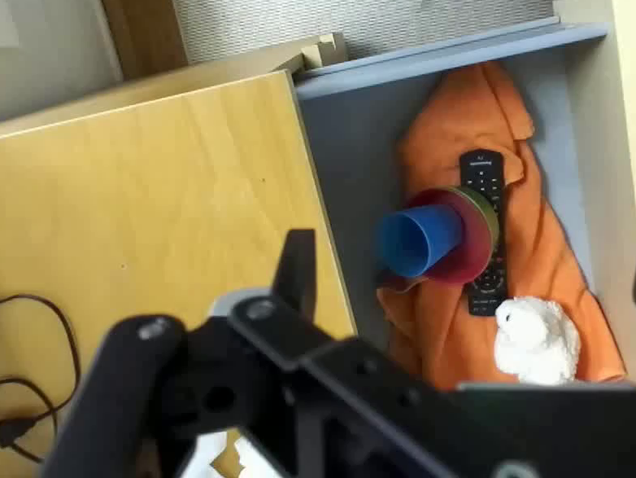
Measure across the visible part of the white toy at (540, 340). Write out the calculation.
True size ≈ 10.2 cm
Edge pixels: (495, 338), (580, 343)
Apparent size = sqrt((580 - 495)^2 + (343 - 338)^2) = 85 px
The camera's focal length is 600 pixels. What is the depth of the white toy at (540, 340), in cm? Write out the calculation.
Distance from the camera = focal length * true size / apparent size = 600 * 10.2 / 85 = 72.0 cm
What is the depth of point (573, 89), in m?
0.689
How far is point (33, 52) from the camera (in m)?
0.977
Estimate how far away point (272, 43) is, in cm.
125.3
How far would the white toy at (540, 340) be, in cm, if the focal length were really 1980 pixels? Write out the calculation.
Distance from the camera = focal length * true size / apparent size = 1980 * 10.2 / 85 = 237.6 cm
